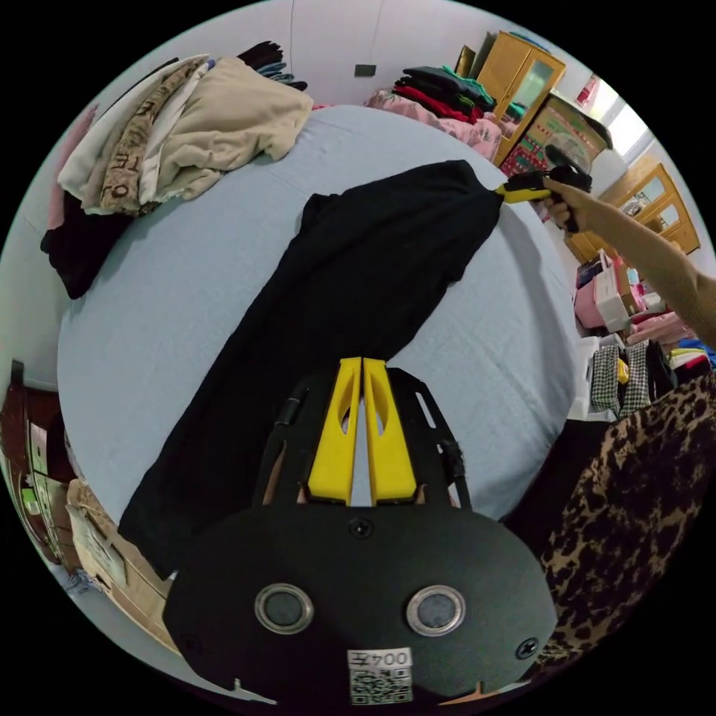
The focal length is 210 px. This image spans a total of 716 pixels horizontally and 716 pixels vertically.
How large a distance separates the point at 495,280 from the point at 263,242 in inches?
16.13

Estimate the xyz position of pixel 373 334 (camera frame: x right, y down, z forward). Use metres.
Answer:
(0.014, -0.041, 0.279)

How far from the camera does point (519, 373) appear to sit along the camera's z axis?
291 mm

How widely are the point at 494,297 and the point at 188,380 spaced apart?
516 millimetres

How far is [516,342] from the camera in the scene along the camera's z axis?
0.982 feet

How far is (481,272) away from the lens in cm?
31.2

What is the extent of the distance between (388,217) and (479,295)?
0.196m

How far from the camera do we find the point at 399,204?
295mm

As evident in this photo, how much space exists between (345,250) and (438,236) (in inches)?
6.12

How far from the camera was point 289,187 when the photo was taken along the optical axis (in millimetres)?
323

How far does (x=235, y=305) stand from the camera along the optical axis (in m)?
0.282

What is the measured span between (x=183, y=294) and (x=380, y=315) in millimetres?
346

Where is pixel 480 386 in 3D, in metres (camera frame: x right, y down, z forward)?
(0.175, 0.031, 0.283)

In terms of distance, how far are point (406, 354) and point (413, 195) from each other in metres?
0.300

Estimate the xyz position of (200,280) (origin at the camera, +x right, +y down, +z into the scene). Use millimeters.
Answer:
(-282, -148, 284)

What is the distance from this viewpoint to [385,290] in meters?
0.283

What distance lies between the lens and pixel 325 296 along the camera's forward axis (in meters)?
0.279

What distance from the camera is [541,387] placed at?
0.959 ft
